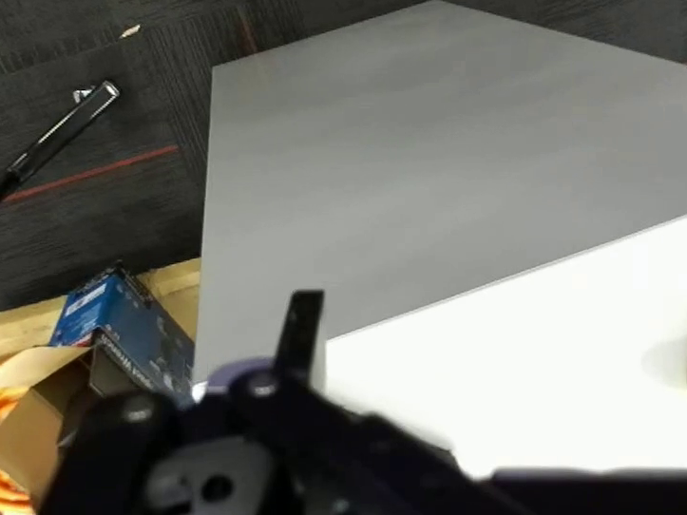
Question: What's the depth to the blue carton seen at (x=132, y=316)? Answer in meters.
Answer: Approximately 1.156 m.

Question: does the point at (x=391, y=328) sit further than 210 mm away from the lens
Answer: Yes.

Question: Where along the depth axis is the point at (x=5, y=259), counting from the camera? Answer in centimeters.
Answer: Maybe 133.7 cm.

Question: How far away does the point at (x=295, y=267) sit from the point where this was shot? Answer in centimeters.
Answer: 46.8 cm.

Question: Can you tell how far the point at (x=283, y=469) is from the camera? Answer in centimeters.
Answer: 10.7 cm, roughly.

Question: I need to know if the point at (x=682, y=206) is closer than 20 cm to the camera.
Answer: No.

